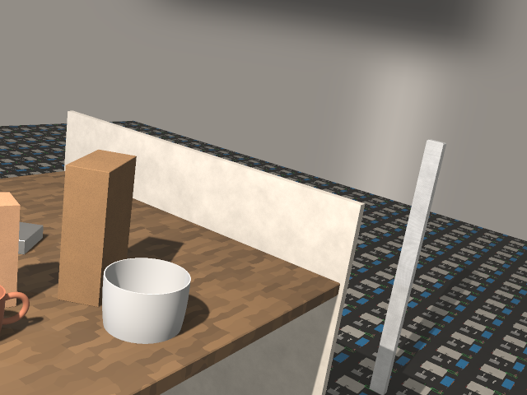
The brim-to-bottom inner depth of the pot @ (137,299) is 8.7 cm.
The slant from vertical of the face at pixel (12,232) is 0 degrees.
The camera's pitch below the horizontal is 16 degrees.
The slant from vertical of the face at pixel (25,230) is 90 degrees.
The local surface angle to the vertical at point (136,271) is 1 degree.
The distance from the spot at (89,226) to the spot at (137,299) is 16.8 cm.
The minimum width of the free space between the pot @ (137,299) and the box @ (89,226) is 2.1 cm.
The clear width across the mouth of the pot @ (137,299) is 13.9 cm.
